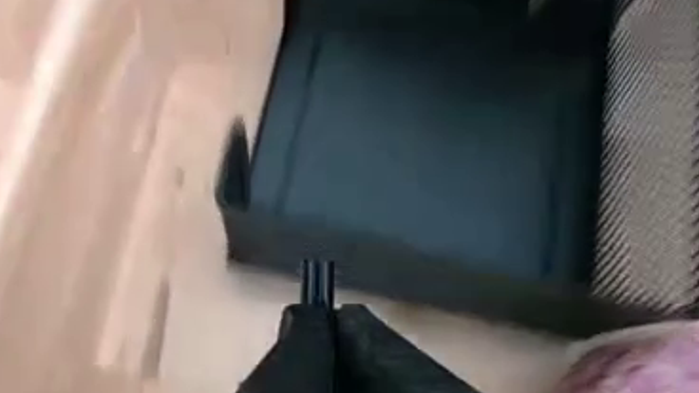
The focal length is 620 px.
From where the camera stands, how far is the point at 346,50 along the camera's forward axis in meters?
0.205

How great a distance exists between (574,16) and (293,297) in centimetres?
13.3

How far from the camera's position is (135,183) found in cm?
18.2

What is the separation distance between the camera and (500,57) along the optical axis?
0.692 ft

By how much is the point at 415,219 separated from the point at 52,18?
0.446ft

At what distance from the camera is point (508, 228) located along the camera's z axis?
0.192 m

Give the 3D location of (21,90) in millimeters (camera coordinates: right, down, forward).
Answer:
(-105, -34, 187)

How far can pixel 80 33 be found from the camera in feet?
0.643

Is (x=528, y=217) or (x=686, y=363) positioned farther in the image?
(x=528, y=217)

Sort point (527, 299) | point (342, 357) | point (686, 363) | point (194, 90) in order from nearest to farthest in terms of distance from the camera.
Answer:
point (342, 357), point (686, 363), point (527, 299), point (194, 90)

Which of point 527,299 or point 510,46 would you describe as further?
point 510,46

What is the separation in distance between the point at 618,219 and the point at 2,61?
7.86 inches

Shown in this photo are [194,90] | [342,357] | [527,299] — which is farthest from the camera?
[194,90]

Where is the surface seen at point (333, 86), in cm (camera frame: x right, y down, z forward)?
(-0.6, -3.5, 20.1)

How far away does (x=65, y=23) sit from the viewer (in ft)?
0.645

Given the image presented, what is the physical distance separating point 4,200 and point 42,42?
55mm

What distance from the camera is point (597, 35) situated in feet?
0.715

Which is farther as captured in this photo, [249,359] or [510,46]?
[510,46]

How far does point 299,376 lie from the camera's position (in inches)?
2.94

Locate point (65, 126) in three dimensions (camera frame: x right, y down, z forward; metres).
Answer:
(-0.090, -0.022, 0.185)

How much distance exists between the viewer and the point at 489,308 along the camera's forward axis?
177mm

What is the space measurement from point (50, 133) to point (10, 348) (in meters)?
0.067

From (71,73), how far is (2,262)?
0.065 m
